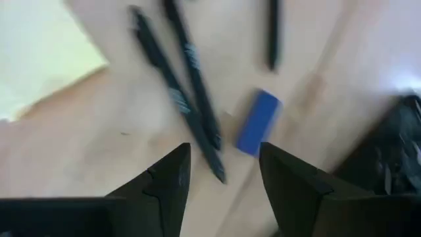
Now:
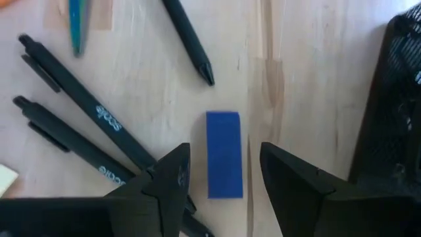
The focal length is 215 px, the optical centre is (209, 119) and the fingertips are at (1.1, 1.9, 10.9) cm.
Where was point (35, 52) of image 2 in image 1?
out of view
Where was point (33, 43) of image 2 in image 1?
out of view
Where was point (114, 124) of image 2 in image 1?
[193, 61]
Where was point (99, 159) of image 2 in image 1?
[174, 84]
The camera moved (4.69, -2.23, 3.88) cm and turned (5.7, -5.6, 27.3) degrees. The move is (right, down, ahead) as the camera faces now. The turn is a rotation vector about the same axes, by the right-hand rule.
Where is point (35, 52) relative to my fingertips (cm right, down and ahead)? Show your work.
Same point in image 1: out of view, so can't triangulate
Depth ~ 12.1 cm
Right of the camera = (x - centre x) * depth / focal length = (35 - 209) * 12.1 / 215 = -9.8 cm
Down from the camera = (y - centre y) * depth / focal length = (52 - 119) * 12.1 / 215 = -3.8 cm
From the fingertips = (right, down, depth) - fingertips = (-9.8, -3.8, 12.1) - (1.1, 1.9, 10.9) = (-10.9, -5.7, 1.2) cm
Is that point where the fingertips would close? no
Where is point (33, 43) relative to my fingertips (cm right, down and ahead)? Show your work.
Same point in image 1: out of view, so can't triangulate
Depth ~ 12.3 cm
Right of the camera = (x - centre x) * depth / focal length = (33 - 209) * 12.3 / 215 = -10.1 cm
Down from the camera = (y - centre y) * depth / focal length = (43 - 119) * 12.3 / 215 = -4.3 cm
From the fingertips = (right, down, depth) - fingertips = (-10.1, -4.3, 12.3) - (1.1, 1.9, 10.9) = (-11.2, -6.2, 1.4) cm
Is that point where the fingertips would close? no
